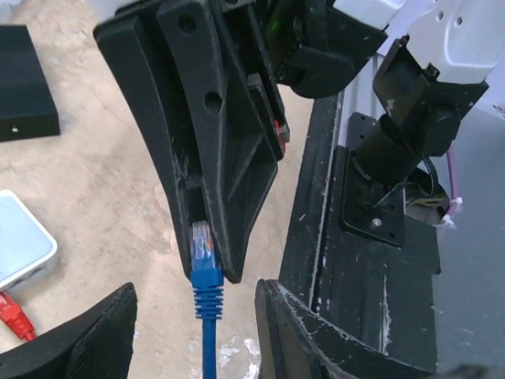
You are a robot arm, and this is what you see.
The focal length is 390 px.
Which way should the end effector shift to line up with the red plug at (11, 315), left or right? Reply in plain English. With the gripper as reference, the red plug at (11, 315) sits to the left.
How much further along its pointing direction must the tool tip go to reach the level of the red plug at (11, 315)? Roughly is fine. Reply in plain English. The forward offset of the red plug at (11, 315) from the gripper's fingertips along the gripper's pointing direction is 0.05 m.
